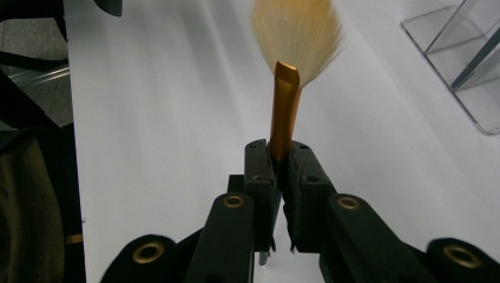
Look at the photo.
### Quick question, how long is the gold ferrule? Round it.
About 3 cm

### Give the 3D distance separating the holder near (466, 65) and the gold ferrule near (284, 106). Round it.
About 19 cm

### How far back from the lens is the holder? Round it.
About 19 cm

